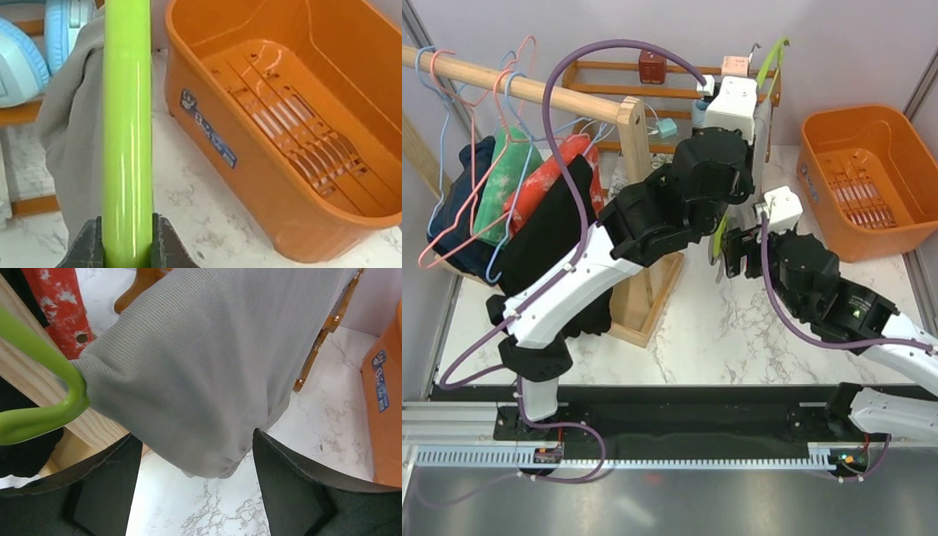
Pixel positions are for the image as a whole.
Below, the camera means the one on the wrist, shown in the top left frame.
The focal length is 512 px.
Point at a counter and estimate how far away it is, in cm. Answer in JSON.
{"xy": [246, 257], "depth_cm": 64.9}
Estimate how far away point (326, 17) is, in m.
0.734
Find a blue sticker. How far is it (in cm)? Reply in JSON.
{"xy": [209, 131], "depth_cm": 64.7}
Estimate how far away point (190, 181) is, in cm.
70.1
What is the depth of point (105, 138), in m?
0.121
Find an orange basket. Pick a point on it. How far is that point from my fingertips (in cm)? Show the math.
Where the fingertips would meet: at (130, 230), depth ≈ 14.9 cm
Orange basket: at (324, 113), depth ≈ 75.9 cm
Ahead = object depth - fingertip depth = 75.9 - 14.9 = 61.0 cm
Right of the fingertips ≈ 28.3 cm
Down from the fingertips ≈ -9.8 cm
Total distance = √(ahead² + right² + down²) = √(61.0² + 28.3² + (-9.8)²) = 68.0 cm
